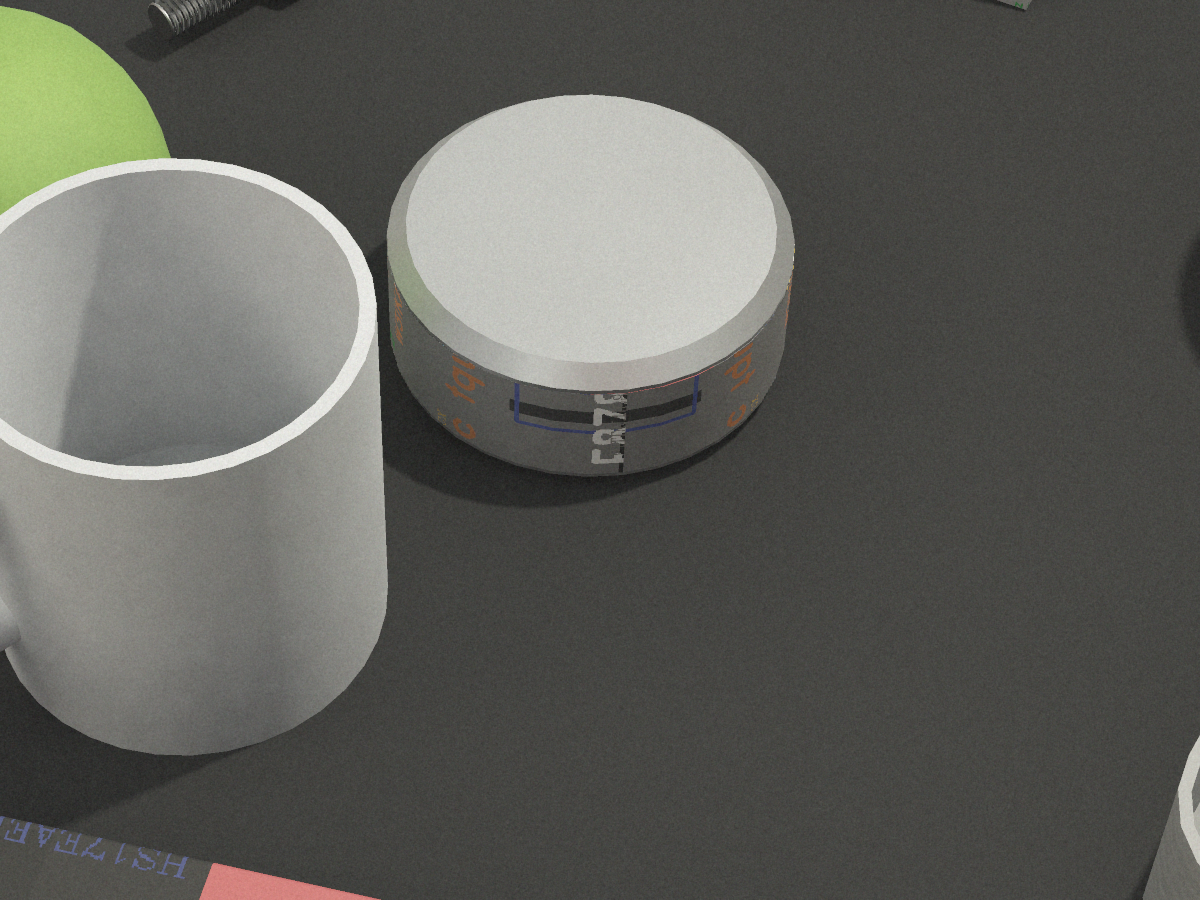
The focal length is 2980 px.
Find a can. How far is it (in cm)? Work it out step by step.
Pixel: (589, 284)
Endpoints: (388, 286), (790, 286)
Span in the image = 790 − 388 = 402 px
True span ≈ 8.3 cm
Depth = focal length × true span / span in the image = 2980 × 8.3 / 402 = 61.5 cm
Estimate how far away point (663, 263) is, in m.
0.611
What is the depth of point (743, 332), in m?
0.603
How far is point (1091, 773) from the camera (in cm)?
57.6
